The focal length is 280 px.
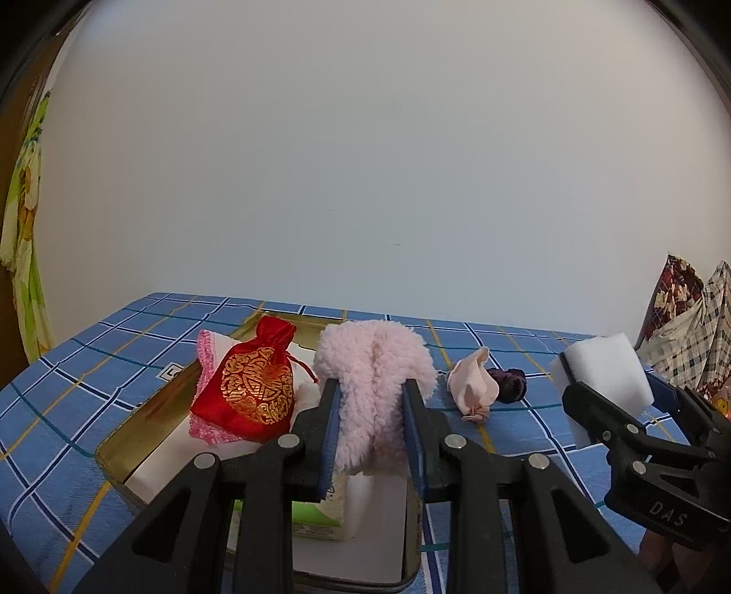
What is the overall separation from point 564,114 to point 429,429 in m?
0.676

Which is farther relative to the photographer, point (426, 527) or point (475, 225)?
point (475, 225)

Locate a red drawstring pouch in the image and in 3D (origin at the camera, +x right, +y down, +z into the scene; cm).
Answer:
(254, 389), at (-8.2, 5.3, 18.6)

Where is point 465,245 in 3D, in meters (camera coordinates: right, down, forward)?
(0.182, -0.132, 0.497)

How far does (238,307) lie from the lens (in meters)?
0.512

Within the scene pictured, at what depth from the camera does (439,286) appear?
0.529m

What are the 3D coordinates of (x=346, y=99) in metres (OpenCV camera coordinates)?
(-0.039, -0.389, 0.398)

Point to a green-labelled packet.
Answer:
[315, 517]

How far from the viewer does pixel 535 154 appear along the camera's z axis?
420 mm

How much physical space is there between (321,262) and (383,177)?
19.2 cm

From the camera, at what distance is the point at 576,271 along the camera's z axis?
50.7 cm

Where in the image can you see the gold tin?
(137, 430)

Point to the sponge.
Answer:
[603,379]

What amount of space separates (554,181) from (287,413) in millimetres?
612

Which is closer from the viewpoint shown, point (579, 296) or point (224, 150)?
point (224, 150)

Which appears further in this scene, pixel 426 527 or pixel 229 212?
pixel 229 212

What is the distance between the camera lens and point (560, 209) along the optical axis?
1.505 ft

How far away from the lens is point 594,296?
0.527 m

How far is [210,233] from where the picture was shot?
1.600 feet

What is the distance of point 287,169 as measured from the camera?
44.8cm

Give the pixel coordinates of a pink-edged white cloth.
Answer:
(208, 352)

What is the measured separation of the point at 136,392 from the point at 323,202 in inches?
16.46
